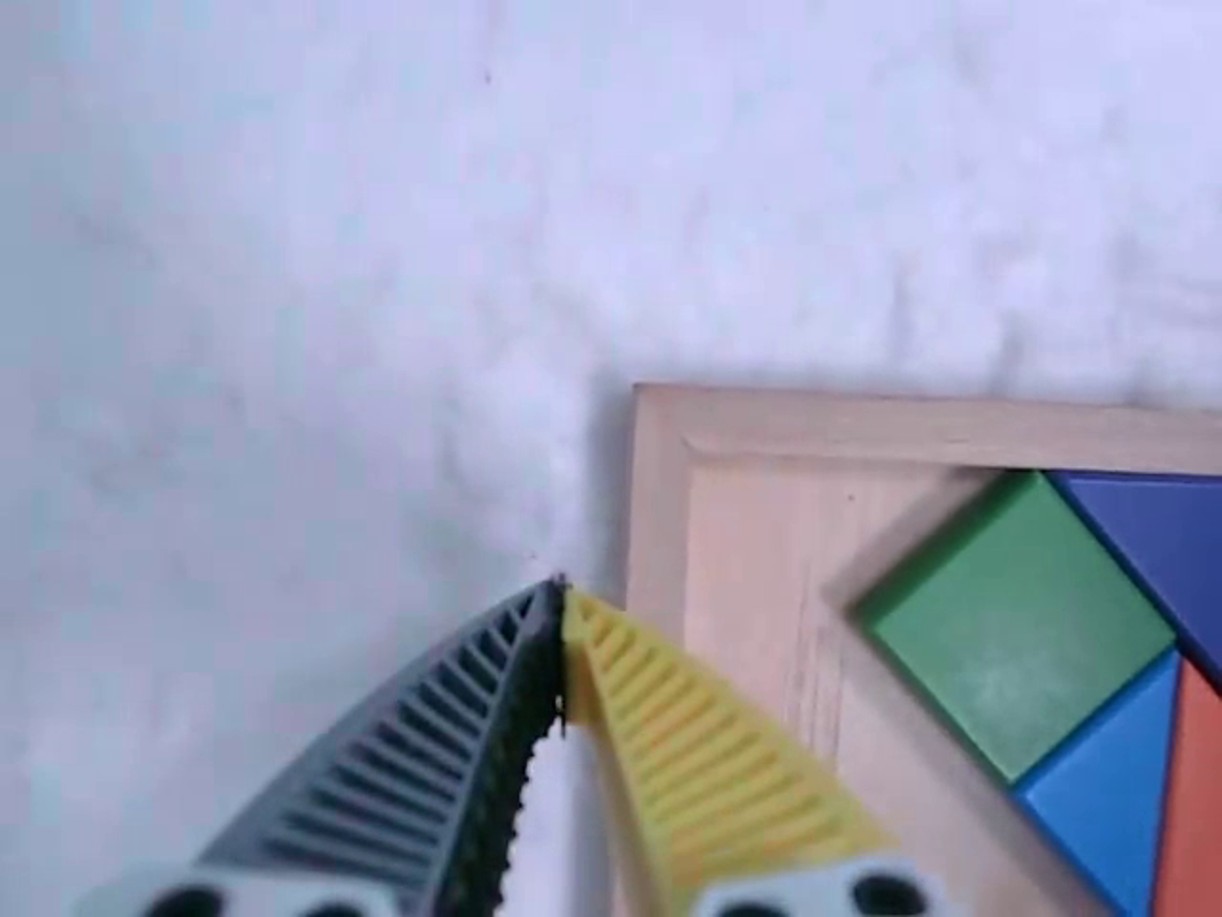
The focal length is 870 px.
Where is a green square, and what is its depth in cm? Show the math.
Position in the image: (1001, 623)
Edges: (937, 533), (1093, 709)
Apparent size = √((1093 - 937)² + (709 - 533)²) = 235 px
Actual size ≈ 3.2 cm
Distance = focal length · actual size / apparent size = 870 · 3.2 / 235 = 11.8 cm
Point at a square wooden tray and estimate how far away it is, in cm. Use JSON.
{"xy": [661, 497], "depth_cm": 11.8}
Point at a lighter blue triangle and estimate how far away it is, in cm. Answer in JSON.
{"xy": [1108, 765], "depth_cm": 12.0}
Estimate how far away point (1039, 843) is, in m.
0.130
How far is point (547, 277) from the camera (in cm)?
12.1
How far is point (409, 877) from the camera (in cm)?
8.0
